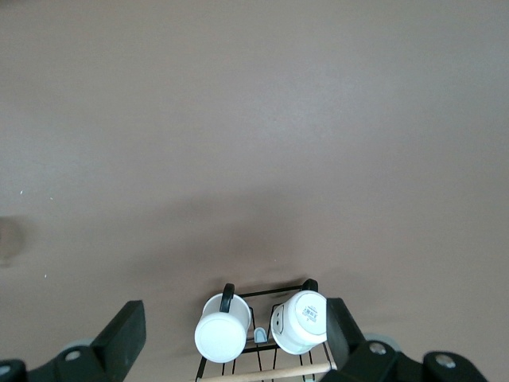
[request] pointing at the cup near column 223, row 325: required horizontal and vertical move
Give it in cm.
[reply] 4.0 centimetres left, 20.2 centimetres down
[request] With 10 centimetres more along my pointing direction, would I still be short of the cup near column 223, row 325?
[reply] yes
